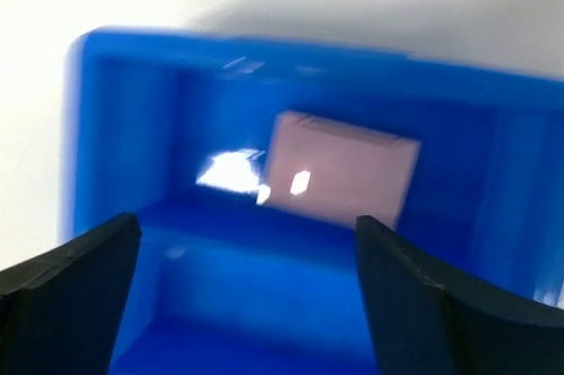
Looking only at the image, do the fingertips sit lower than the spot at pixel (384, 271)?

no

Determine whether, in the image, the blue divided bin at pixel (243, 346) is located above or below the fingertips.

below

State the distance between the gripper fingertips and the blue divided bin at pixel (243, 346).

15.3 cm

